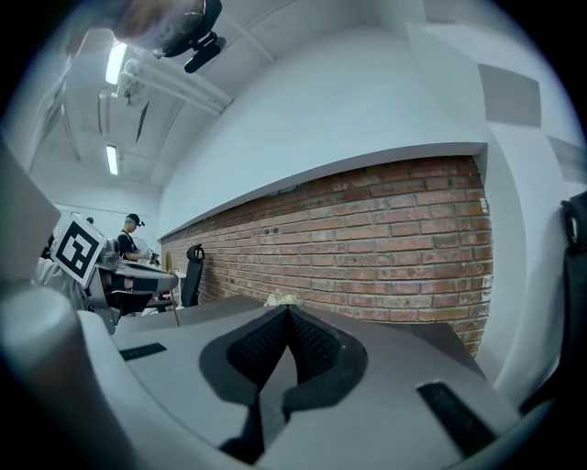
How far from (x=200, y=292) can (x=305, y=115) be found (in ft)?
6.028

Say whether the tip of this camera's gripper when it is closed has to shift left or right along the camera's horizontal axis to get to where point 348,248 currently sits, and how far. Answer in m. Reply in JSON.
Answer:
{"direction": "right", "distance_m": 0.254}

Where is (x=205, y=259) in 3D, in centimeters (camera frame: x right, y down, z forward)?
(-88.4, 23.1, 128.0)

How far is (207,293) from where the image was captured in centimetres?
123.9

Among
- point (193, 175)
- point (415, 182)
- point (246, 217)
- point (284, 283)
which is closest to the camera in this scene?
point (415, 182)

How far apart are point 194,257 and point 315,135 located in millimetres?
1293

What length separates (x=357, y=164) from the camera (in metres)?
0.508

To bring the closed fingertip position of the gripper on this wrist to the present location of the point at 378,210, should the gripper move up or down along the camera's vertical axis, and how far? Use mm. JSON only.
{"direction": "up", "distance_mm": 162}

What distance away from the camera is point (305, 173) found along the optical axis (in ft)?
1.927

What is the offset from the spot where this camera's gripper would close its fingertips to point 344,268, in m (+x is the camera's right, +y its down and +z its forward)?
(0.236, 0.087, 0.476)

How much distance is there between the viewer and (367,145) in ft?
1.411

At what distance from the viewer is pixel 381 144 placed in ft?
1.320

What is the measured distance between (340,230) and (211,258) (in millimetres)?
1182

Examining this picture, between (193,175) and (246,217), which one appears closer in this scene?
(246,217)

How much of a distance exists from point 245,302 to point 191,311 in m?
0.317

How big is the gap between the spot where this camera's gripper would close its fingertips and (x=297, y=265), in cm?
61.3

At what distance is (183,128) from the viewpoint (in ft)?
4.822

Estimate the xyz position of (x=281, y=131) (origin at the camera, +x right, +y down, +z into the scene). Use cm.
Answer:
(-6.2, -57.9, 65.9)

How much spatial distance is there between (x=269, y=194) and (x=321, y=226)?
0.411 m

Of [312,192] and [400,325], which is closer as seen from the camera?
[400,325]

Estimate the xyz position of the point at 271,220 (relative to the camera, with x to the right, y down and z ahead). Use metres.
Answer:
(-0.129, -0.096, 0.830)

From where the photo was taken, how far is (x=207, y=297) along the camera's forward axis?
1.237 m

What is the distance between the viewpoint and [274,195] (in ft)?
2.721

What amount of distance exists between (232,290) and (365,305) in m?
0.925

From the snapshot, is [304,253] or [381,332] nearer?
[381,332]

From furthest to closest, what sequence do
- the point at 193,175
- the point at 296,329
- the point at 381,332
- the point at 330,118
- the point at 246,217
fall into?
the point at 193,175, the point at 246,217, the point at 330,118, the point at 381,332, the point at 296,329

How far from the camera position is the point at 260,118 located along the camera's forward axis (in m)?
0.766
